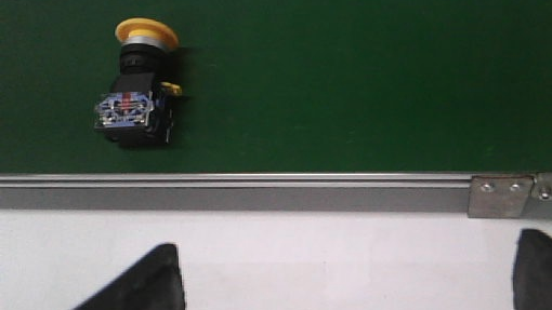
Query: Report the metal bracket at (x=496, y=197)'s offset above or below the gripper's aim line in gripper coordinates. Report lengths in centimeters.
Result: down: 7.6
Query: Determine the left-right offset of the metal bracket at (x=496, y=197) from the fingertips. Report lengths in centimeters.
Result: right: 8.6
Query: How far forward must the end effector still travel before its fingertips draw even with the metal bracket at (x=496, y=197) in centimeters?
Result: 18.5
